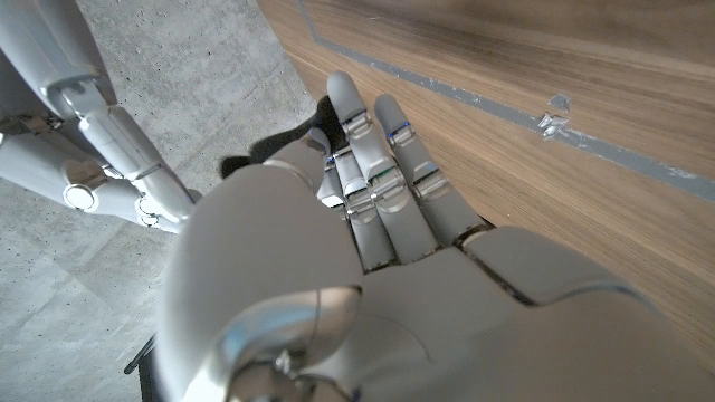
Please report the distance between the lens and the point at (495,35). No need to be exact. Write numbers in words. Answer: Twenty-one centimetres.
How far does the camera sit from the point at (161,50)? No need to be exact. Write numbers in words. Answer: Fifty-two centimetres.
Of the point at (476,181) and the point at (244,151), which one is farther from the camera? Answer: The point at (244,151).
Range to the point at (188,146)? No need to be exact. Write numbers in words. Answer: Sixty-four centimetres.
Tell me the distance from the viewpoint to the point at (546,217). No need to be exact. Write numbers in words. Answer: Thirty-three centimetres.
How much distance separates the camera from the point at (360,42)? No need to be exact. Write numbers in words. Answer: Thirty-seven centimetres.
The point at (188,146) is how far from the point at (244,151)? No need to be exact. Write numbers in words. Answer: Fourteen centimetres.
